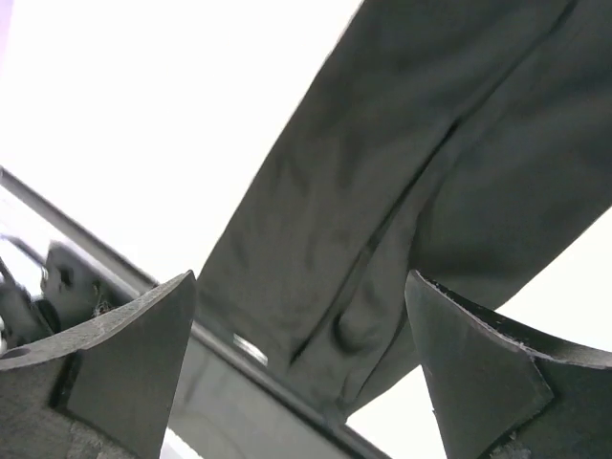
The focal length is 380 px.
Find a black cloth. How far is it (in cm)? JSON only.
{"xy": [443, 152], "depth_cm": 26.4}
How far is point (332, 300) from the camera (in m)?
0.312
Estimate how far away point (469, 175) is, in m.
0.258
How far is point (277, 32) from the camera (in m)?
0.307
